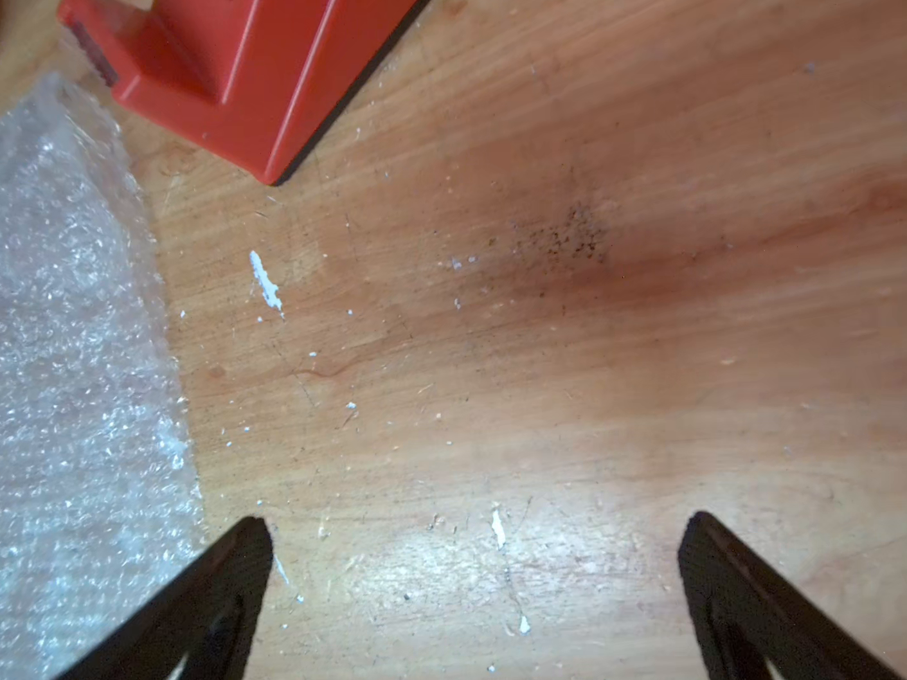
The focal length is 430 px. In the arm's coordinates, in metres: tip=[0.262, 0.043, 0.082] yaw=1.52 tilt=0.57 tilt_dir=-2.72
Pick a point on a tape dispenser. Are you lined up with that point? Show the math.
Tape dispenser: at (275, 50)
Where the gripper would land: (533, 447)
Error right in the image: about -0.082 m
Error up in the image: about 0.129 m
Image right, in the arm's axes = (cos(yaw), sin(yaw)) = (cos(1.52), sin(1.52)) = (0.051, 0.999)
Image up, in the arm's axes = (-sin(yaw), cos(yaw)) = (-0.999, 0.051)
Move = error right * image right + error up * image up = -0.082 * (0.051, 0.999) + 0.129 * (-0.999, 0.051) = (-0.133, -0.075) m
New position = tip + move = (0.262, 0.043) + (-0.133, -0.075) = (0.129, -0.032) m
Length of the move = sqrt((-0.133)^2 + (-0.075)^2) = 0.153 m
Lined up (within 0.02 m)? 0.153 >= 0.02, so no
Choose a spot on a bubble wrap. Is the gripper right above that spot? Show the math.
Bubble wrap: at (8, 350)
Where the gripper would land: (533, 447)
Error right in the image: about -0.295 m
Error up in the image: about 0.024 m
Image right, in the arm's axes = (cos(yaw), sin(yaw)) = (cos(1.52), sin(1.52)) = (0.051, 0.999)
Image up, in the arm's axes = (-sin(yaw), cos(yaw)) = (-0.999, 0.051)
Move = error right * image right + error up * image up = -0.295 * (0.051, 0.999) + 0.024 * (-0.999, 0.051) = (-0.039, -0.293) m
New position = tip + move = (0.262, 0.043) + (-0.039, -0.293) = (0.223, -0.250) m
Length of the move = sqrt((-0.039)^2 + (-0.293)^2) = 0.296 m
Lined up (within 0.02 m)? 0.296 >= 0.02, so no
